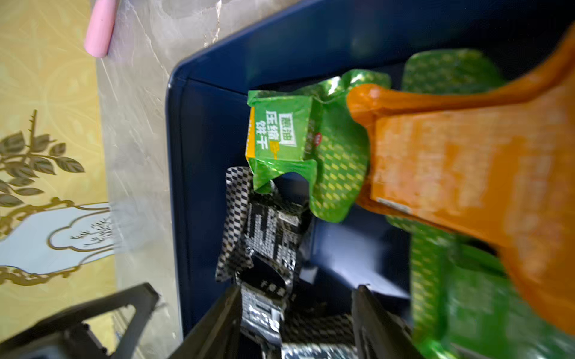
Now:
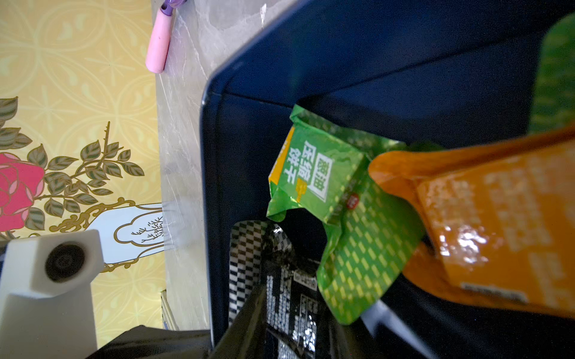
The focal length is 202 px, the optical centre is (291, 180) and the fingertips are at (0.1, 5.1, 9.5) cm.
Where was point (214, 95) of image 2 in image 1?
[178, 80]
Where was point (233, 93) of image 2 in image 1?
[195, 79]
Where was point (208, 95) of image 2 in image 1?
[174, 79]
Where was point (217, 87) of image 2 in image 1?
[182, 72]
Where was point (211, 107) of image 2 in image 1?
[176, 90]
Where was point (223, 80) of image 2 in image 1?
[189, 66]
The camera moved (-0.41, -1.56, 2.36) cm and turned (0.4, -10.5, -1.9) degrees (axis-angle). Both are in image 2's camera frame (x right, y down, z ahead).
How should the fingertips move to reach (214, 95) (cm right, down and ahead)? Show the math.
In image 1: (178, 80)
Lens distortion: small, but non-square pixels can throw off triangulation
Depth ~ 9.4 cm
Right of the camera ~ -3.6 cm
Down from the camera ~ -3.7 cm
From the fingertips = (right, down, depth) - fingertips = (-3.6, -3.7, 9.4) - (0.1, 5.1, 9.5) = (-3.7, -8.8, -0.1) cm
Would closing now pinch that exact spot? no
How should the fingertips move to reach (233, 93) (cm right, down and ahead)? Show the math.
In image 1: (195, 79)
Lens distortion: small, but non-square pixels can throw off triangulation
Depth ~ 9.8 cm
Right of the camera ~ -2.9 cm
Down from the camera ~ -4.0 cm
From the fingertips = (right, down, depth) - fingertips = (-2.9, -4.0, 9.8) - (0.1, 5.1, 9.5) = (-3.0, -9.1, 0.3) cm
Would closing now pinch that exact spot? no
